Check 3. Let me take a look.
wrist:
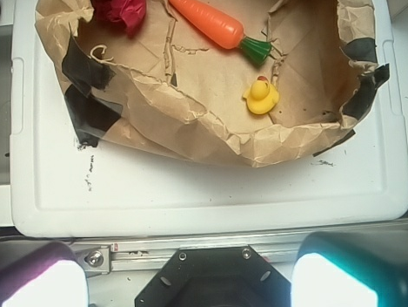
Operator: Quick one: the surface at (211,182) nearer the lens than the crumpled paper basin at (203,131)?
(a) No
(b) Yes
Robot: (a)
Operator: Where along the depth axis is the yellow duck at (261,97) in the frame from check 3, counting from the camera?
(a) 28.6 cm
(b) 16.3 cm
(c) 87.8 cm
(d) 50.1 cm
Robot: (a)
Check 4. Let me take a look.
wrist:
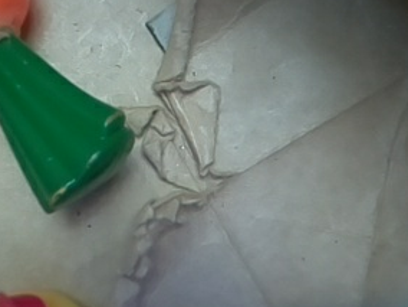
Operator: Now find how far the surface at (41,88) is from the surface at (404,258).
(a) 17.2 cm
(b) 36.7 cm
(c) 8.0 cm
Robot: (c)
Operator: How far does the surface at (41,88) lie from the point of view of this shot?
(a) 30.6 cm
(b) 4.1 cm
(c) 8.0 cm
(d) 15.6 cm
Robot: (c)
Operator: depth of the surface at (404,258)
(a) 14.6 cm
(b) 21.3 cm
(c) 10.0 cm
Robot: (c)
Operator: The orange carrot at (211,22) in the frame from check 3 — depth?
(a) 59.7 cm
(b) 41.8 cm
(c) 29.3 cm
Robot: (c)
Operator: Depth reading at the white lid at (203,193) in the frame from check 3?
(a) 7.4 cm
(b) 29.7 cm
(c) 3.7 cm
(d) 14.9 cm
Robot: (b)
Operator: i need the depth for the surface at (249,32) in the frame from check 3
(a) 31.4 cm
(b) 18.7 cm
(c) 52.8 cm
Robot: (a)
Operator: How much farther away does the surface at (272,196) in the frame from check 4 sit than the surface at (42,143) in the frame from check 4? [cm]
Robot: 2.5 cm
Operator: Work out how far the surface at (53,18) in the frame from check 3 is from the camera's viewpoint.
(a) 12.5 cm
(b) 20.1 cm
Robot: (b)
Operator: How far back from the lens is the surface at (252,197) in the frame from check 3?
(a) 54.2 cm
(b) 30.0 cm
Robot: (b)
